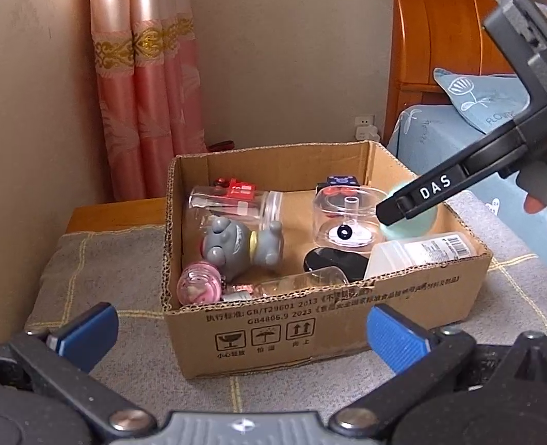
Is pixel (379, 369) farther from the camera than the wooden headboard at (453, 49), or is it the other way around? Answer: wooden headboard at (453, 49)
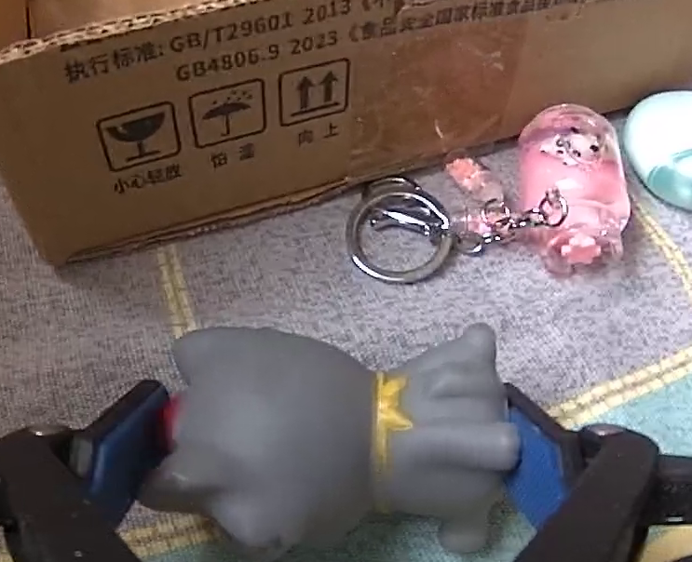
Is pixel (83, 47) farther from the camera than the open cardboard box at (337, 72), or is it the other way around? Answer: open cardboard box at (337, 72)
